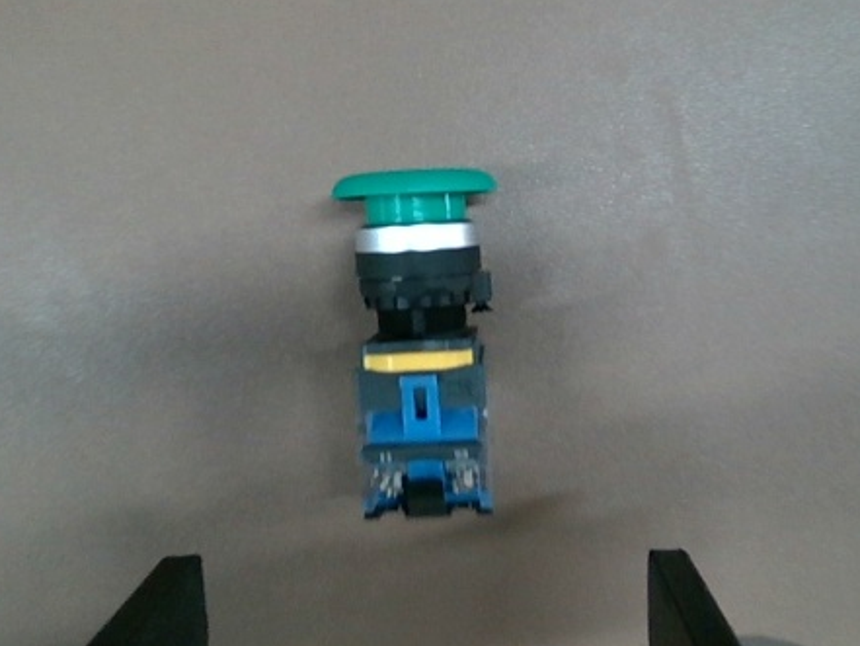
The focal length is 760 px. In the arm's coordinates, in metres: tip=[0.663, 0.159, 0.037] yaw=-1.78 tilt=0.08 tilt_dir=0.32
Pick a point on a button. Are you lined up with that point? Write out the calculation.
Button: at (416, 350)
Going straight down, the gripper lands at: (443, 498)
Gap right in the image ≈ -0.003 m
Gap up in the image ≈ 0.045 m
Image right, in the arm's axes = (cos(yaw), sin(yaw)) = (cos(-1.78), sin(-1.78)) = (-0.208, -0.978)
Image up, in the arm's axes = (-sin(yaw), cos(yaw)) = (0.978, -0.208)
Move = gap right · image right + gap up · image up = -0.003 · (-0.208, -0.978) + 0.045 · (0.978, -0.208) = (0.045, -0.006) m
Goal = tip + move = (0.663, 0.159) + (0.045, -0.006) = (0.708, 0.153) m
Length of the move = √(0.045² + (-0.006)²) = 0.045 m
Lined up (within 0.02 m)? 0.045 ≥ 0.02, so no
